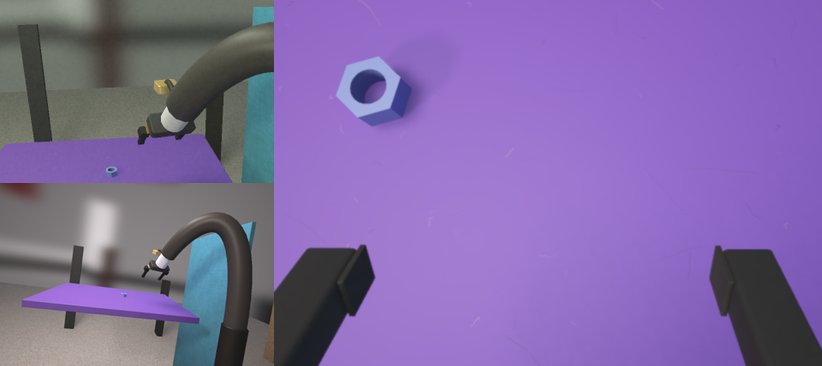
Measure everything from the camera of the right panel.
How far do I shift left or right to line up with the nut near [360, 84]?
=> 11.8cm left, more or less.
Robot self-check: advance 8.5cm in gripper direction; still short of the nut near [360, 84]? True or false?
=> true
